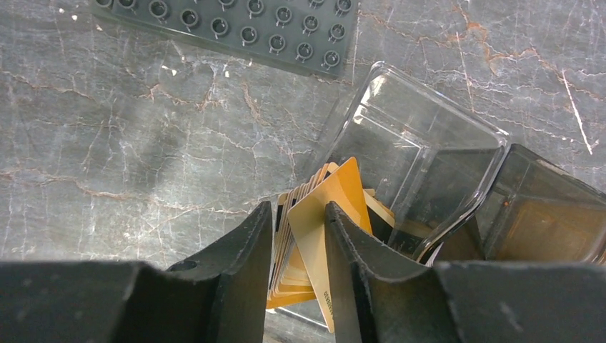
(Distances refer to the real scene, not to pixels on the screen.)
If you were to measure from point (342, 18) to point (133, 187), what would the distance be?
6.31 inches

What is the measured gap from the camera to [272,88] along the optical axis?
0.640ft

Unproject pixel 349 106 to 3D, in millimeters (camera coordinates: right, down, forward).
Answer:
(31, -44, 203)

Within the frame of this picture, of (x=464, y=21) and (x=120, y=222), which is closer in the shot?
(x=120, y=222)

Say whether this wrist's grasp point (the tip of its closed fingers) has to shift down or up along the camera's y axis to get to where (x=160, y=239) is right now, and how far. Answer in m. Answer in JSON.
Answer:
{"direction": "down", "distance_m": 0.025}

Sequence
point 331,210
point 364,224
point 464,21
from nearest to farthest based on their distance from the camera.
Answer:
point 331,210, point 364,224, point 464,21

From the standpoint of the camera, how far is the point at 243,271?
0.282 ft

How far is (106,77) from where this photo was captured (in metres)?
0.180

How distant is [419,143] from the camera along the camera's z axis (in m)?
0.213

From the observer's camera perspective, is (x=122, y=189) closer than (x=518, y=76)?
Yes

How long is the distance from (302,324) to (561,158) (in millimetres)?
228

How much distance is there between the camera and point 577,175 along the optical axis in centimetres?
23.6

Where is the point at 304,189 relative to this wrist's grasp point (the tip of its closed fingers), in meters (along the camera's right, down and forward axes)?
(0.003, -0.009, 0.002)

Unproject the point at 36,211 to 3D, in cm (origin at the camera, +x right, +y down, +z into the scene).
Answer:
(-15.6, 2.3, 18.1)

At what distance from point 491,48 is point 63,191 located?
294 mm

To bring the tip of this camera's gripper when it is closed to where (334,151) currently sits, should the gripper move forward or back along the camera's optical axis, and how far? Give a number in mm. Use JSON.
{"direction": "forward", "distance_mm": 55}

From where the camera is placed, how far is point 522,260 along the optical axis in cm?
22.2

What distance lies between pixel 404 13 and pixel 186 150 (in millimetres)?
168

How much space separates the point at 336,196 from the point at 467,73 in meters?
0.142

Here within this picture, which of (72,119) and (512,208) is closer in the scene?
(72,119)

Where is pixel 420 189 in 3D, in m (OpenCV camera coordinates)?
(0.083, 0.012, 0.215)

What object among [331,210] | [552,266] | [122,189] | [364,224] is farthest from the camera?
[122,189]

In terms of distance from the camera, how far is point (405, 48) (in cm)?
20.6

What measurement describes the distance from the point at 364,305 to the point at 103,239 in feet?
0.578

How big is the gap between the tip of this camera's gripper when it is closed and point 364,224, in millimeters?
39

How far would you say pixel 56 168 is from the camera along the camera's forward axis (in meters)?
0.180

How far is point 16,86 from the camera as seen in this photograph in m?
0.174
